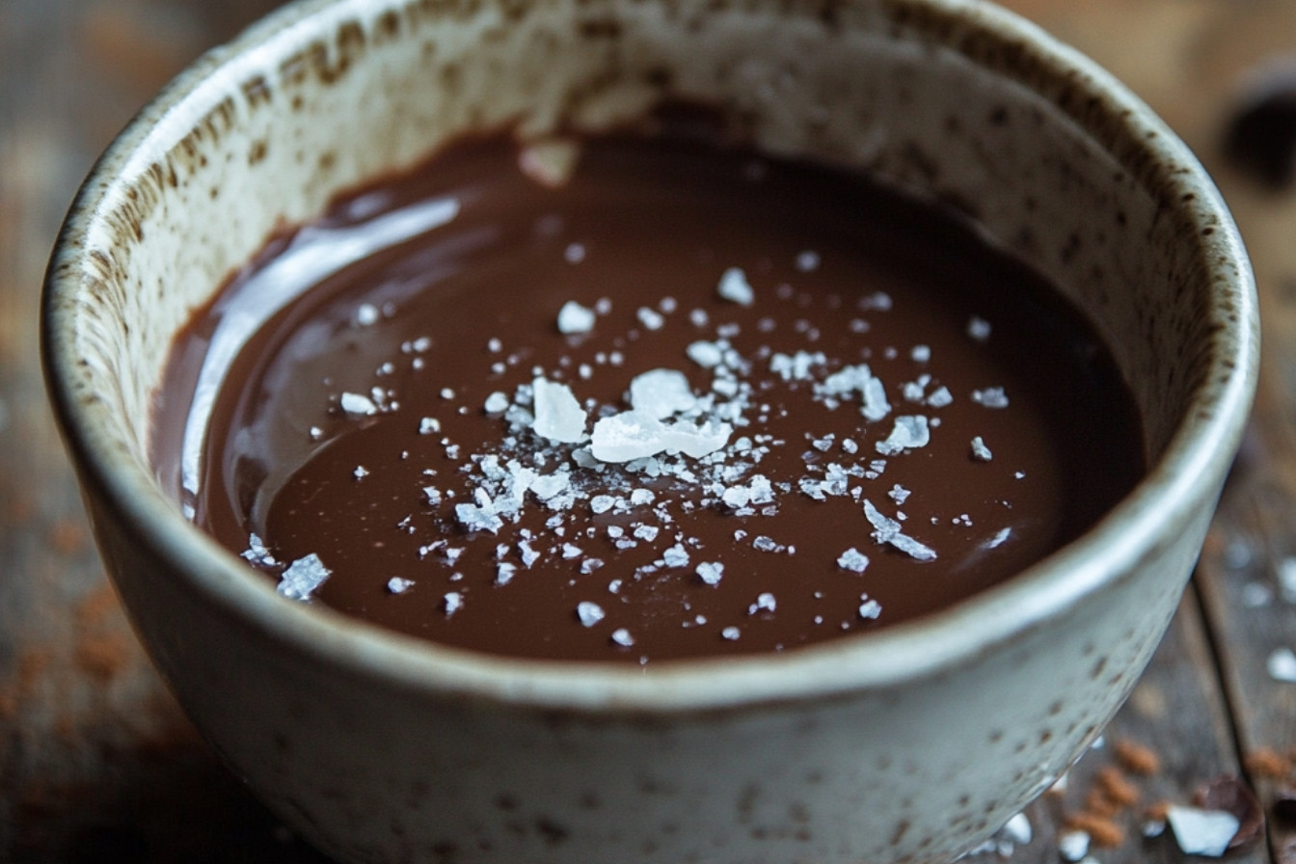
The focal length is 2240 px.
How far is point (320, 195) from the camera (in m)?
0.209
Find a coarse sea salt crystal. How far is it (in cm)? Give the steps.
Position in the image: (655, 437)
Edge pixels: (591, 438), (733, 433)
Size in the image = sqrt((733 - 591)^2 + (438 - 433)^2) = 142 px
True size ≈ 1.2 cm
Depth = focal length * true size / size in the image = 2240 * 1.2 / 142 = 18.9 cm
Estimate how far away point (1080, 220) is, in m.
0.196
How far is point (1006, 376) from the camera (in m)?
0.194
